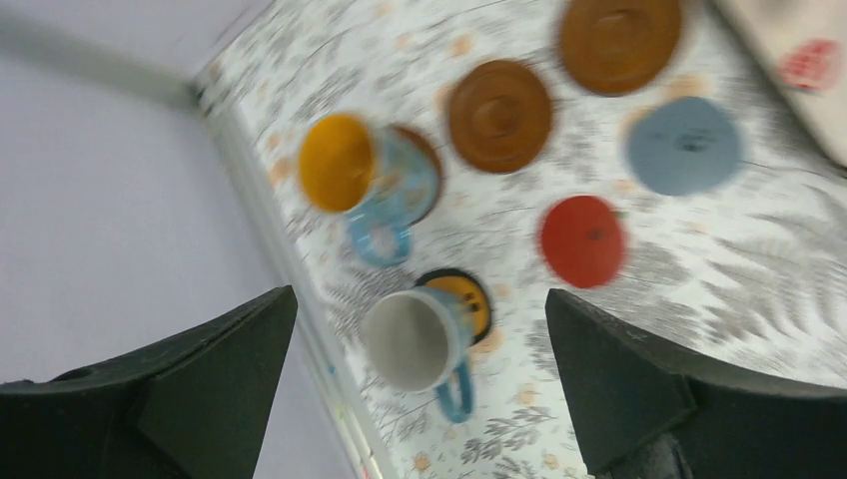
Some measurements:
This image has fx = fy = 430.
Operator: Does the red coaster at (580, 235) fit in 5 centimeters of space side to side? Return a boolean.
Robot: False
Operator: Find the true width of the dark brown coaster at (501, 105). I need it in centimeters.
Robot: 9.9 centimeters.
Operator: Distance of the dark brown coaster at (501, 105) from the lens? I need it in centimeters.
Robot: 41.3 centimeters.
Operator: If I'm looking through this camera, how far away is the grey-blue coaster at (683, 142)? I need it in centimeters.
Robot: 36.2 centimeters.
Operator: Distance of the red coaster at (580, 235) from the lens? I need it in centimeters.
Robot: 39.2 centimeters.
